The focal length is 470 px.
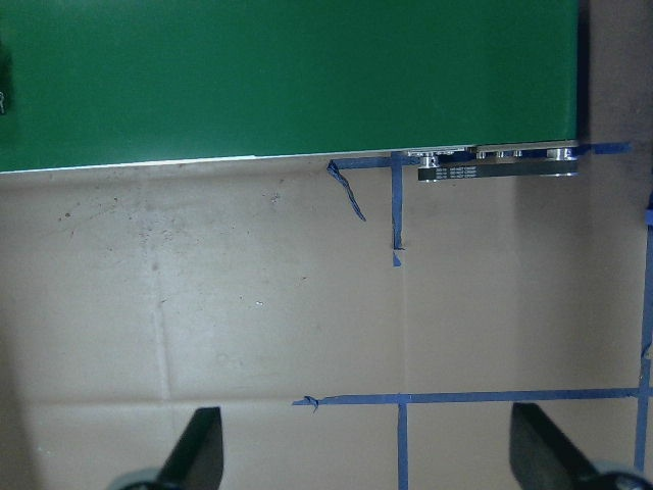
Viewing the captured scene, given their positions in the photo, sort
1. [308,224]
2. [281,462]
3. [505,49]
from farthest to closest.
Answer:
[281,462] > [308,224] > [505,49]

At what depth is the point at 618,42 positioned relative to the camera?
1.384ft

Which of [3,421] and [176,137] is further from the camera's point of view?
[3,421]

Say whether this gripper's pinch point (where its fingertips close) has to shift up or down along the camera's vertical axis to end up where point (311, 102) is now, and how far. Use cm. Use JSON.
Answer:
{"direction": "up", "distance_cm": 17.1}

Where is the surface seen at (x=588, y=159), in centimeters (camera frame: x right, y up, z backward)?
(24.1, 7.9, -43.9)

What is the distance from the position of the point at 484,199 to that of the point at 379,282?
0.128 metres

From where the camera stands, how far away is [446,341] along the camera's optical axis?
1.551 ft

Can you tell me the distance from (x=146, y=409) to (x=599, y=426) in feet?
1.531

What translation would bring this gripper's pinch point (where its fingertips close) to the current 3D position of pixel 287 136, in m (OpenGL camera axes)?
(-0.045, 0.145, -0.222)

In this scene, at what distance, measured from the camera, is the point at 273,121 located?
15.03 inches

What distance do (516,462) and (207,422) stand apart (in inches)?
3.59

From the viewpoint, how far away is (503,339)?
0.469 meters

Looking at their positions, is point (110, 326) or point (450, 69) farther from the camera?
point (110, 326)

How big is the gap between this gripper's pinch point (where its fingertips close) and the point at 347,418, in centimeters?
35.2

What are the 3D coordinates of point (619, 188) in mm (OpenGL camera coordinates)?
(271, 53, -441)

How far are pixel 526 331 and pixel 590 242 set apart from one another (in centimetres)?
10.4

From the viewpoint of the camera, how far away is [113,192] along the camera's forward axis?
0.471m

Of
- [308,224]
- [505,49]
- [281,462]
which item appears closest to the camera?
[505,49]

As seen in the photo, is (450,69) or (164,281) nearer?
(450,69)

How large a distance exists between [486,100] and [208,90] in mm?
220

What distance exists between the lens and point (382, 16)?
0.367 meters

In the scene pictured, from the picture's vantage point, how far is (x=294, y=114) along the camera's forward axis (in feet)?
1.247

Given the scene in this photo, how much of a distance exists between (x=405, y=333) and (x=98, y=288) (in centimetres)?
31.6

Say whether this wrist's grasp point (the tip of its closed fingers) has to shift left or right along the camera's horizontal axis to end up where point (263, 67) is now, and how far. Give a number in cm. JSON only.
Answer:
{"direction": "left", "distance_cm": 6.3}

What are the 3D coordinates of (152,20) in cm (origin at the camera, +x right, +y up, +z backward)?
(-14.0, 17.8, -37.7)

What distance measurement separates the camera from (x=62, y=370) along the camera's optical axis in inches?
19.76

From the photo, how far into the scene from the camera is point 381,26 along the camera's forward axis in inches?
14.47
